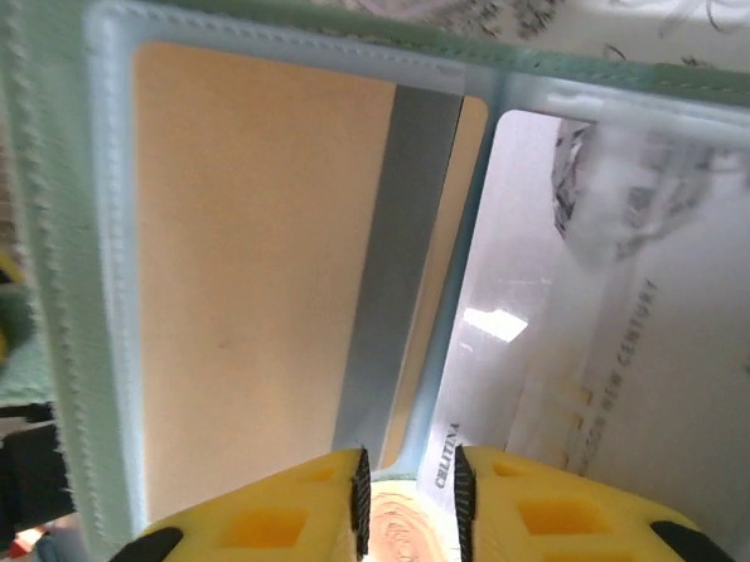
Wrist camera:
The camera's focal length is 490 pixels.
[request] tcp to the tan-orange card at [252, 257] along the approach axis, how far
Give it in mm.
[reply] 8 mm
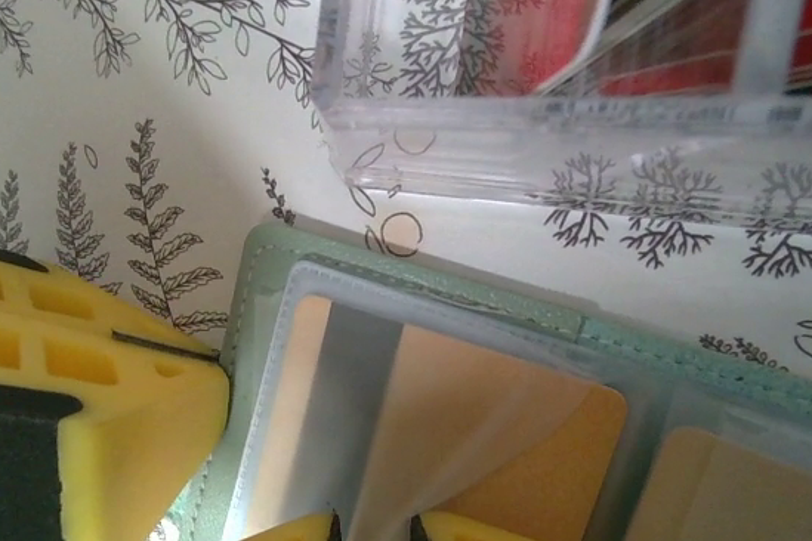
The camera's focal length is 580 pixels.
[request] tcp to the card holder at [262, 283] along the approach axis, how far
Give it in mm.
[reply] 30 mm
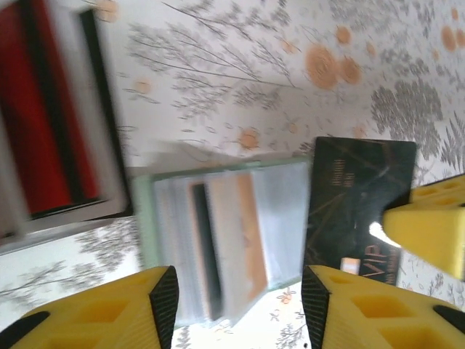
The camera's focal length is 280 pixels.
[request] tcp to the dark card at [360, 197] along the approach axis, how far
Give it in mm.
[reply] 65 mm
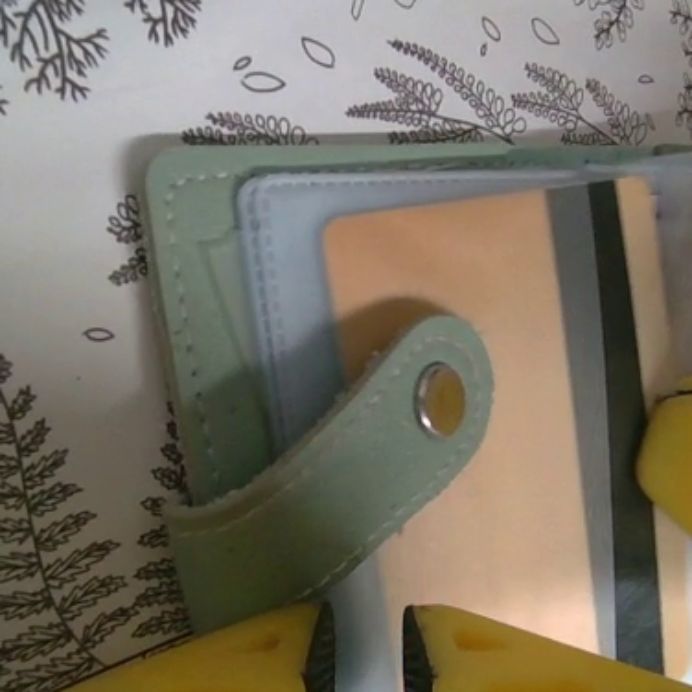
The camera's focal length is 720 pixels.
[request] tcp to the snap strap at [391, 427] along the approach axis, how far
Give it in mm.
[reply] 10 mm
